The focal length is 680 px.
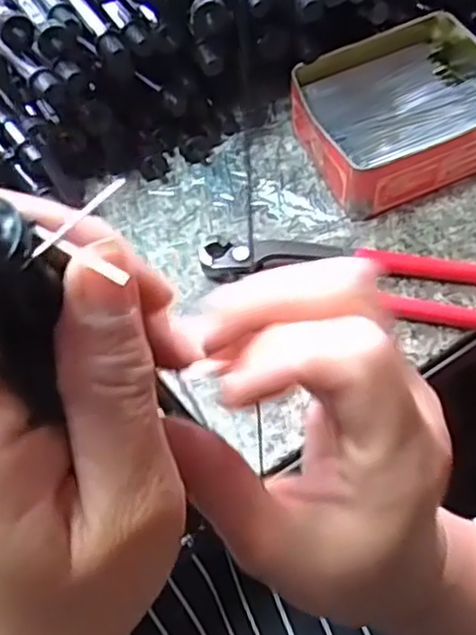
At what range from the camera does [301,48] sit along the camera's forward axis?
426 millimetres

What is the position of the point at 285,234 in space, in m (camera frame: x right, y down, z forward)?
(0.030, -0.053, 0.436)

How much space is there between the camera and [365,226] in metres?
0.43

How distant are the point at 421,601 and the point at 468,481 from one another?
3.111ft

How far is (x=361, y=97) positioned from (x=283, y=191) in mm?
82

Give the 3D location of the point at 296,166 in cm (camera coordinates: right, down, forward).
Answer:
(3.9, -10.2, 46.0)

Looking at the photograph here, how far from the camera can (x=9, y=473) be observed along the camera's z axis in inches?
4.82

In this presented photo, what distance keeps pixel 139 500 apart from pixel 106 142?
342 millimetres

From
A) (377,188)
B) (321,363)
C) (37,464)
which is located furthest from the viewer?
(377,188)

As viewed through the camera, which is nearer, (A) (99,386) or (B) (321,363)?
(A) (99,386)

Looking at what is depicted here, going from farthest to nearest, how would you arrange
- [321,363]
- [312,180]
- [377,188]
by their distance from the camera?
[312,180] → [377,188] → [321,363]

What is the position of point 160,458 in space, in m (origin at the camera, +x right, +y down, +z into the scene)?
(-0.016, 0.029, 0.140)

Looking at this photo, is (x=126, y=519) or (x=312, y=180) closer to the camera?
(x=126, y=519)

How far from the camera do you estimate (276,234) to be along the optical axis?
0.44 m

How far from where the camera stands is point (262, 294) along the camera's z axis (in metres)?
0.18

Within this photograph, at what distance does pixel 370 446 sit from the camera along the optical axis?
16.4cm

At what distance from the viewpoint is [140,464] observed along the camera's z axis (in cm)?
13.6

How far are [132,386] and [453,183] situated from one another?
0.36 meters

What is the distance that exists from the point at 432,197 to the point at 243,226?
124mm

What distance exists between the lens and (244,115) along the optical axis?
1.595 feet

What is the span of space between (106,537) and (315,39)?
36.8 centimetres

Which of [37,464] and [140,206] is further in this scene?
[140,206]

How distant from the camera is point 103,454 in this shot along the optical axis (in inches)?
5.21
